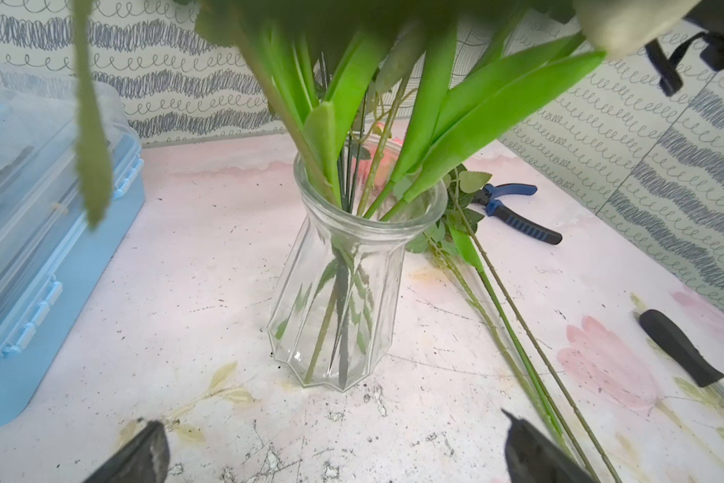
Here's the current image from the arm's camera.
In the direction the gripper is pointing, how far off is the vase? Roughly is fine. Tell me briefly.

About 5 inches, forward only.

